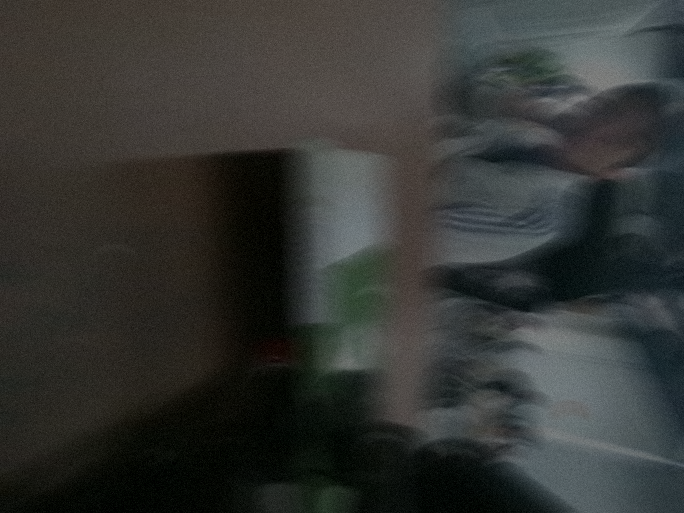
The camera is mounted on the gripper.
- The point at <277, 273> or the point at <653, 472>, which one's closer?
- The point at <277, 273>.
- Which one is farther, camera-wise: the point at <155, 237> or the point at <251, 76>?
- The point at <251, 76>.
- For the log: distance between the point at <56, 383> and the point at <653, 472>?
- Approximately 560.4 cm.
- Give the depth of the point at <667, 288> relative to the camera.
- Approximately 509.1 cm.
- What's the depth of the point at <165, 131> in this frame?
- Approximately 13.0 cm.
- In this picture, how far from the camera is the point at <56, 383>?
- Approximately 10.6 cm.
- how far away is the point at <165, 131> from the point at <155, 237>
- Approximately 3.4 cm.
